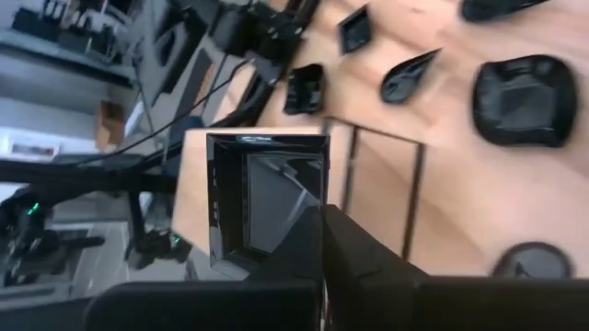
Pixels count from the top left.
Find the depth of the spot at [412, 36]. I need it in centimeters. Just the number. 40.4
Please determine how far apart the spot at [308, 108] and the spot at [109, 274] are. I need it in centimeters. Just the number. 489.8
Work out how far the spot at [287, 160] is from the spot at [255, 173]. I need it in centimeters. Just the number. 1.9
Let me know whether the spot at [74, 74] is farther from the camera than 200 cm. Yes
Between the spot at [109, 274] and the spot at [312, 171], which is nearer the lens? spot at [312, 171]
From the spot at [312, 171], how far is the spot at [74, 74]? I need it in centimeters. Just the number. 548.7
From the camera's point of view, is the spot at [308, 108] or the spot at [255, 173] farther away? spot at [308, 108]
